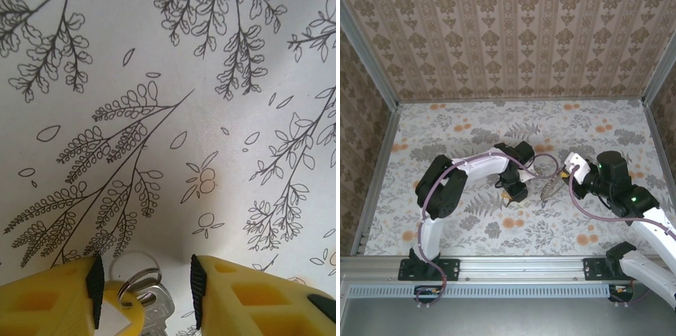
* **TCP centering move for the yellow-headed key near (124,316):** Left: 0.3 inches and down: 1.0 inches
